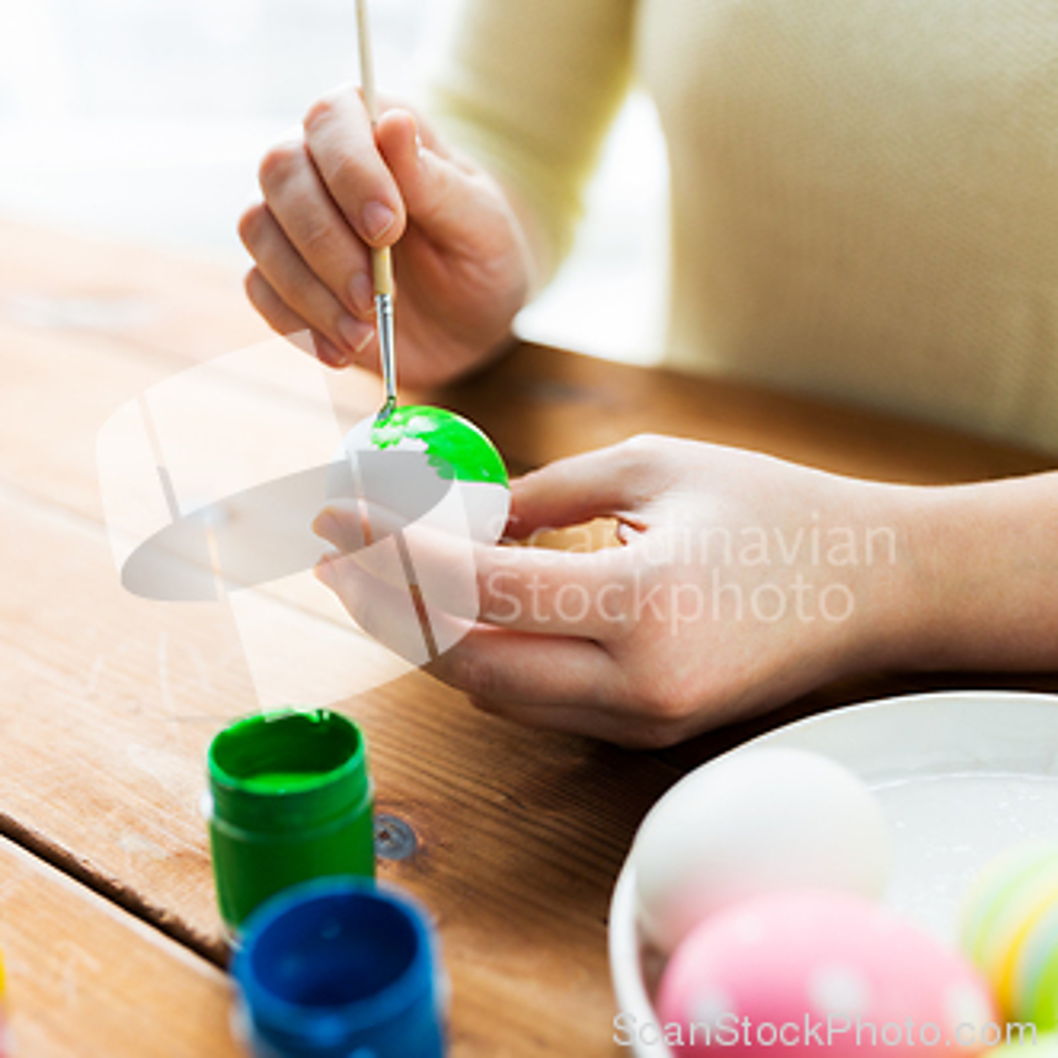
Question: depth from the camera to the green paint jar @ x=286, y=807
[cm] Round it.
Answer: 31cm.

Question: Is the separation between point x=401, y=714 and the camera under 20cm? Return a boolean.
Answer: False

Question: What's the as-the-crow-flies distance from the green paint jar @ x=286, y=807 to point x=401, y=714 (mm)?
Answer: 109mm.

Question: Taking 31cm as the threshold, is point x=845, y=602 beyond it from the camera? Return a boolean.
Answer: True

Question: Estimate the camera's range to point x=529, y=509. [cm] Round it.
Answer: 42cm.

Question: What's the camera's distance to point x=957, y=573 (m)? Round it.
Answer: 0.42m.

